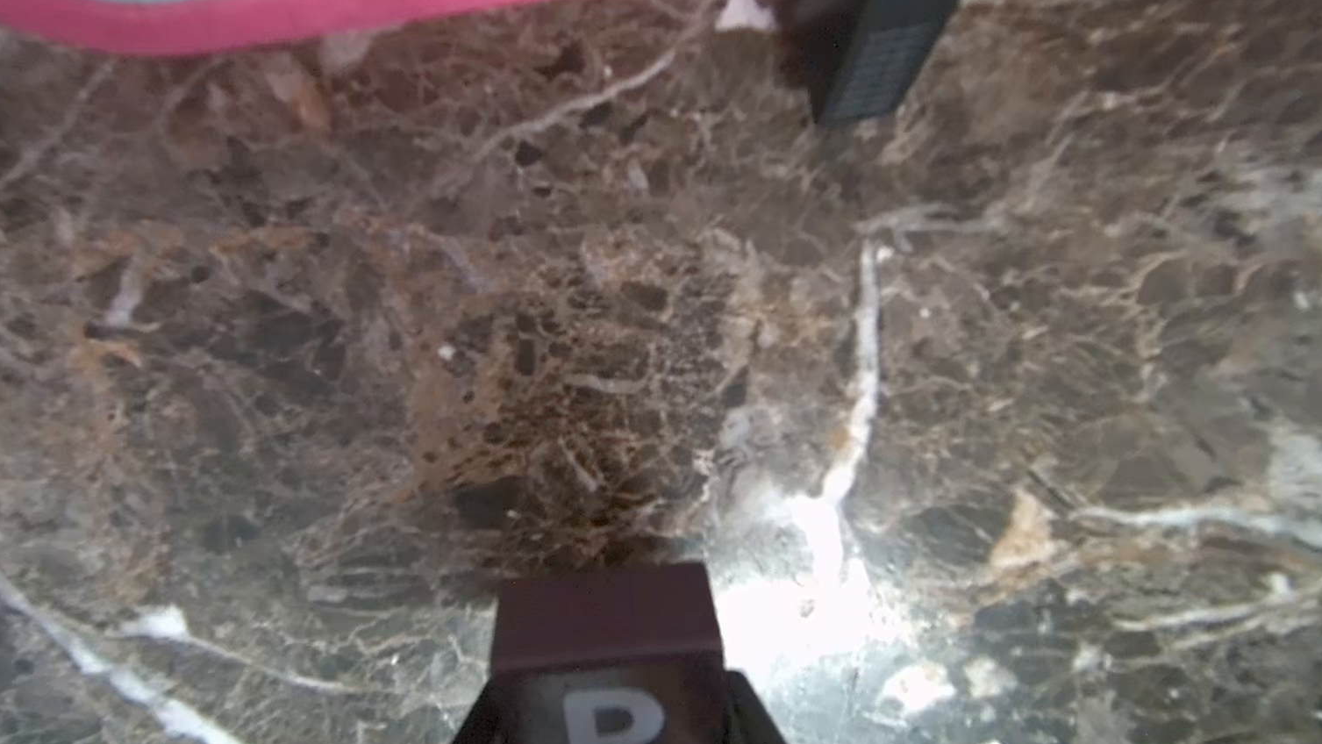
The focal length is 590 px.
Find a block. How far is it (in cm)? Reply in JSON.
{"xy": [608, 685], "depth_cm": 7.5}
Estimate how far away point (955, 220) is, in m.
0.099
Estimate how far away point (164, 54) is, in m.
0.090
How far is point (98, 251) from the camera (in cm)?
9.5
